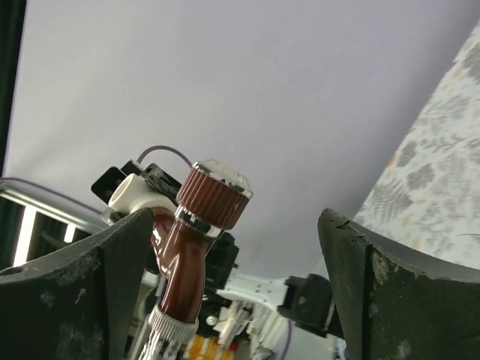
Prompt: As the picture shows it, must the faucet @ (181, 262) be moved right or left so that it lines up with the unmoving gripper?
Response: right

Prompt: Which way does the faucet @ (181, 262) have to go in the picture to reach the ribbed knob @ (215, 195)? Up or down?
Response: up

